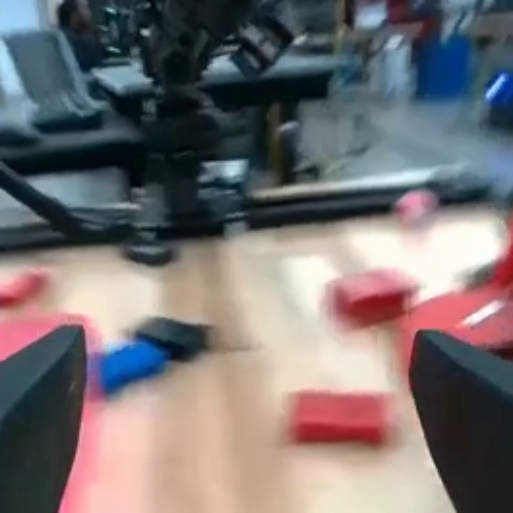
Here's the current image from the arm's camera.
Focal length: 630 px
- If you walked around to the far side and faced the camera, would the red block at (335,417) be on your right or left relative to the blue block at (134,361)?
- Left.
- Suppose the image were accidentally flipped left-to-right. On which side of centre would the red block at (335,417) then be, right or left?
- Left.
